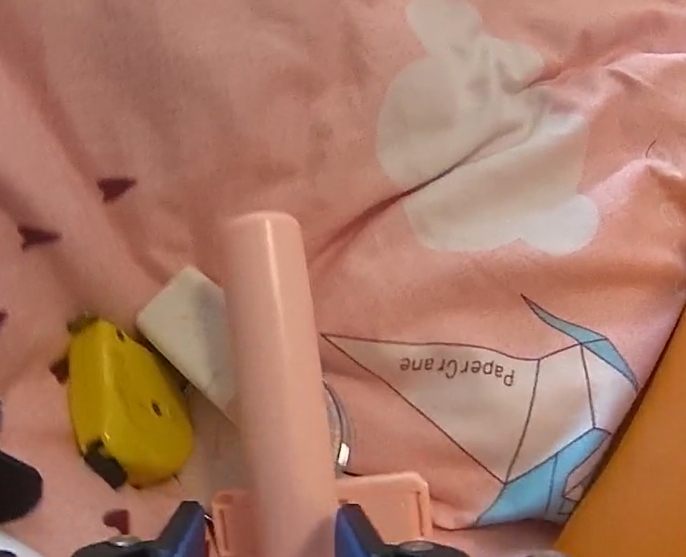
I'm wondering how far the spot at pixel (596,516) is from the spot at pixel (105,487). (Unit: centimeters)
16.4 cm
I'm wondering how far the spot at pixel (520,359) is from the spot at pixel (632,412). (Unit: centimeters)
5.5 cm
I'm wondering how far the spot at pixel (626,158) is from the spot at pixel (521,57). (Unit: centimeters)
7.1 cm
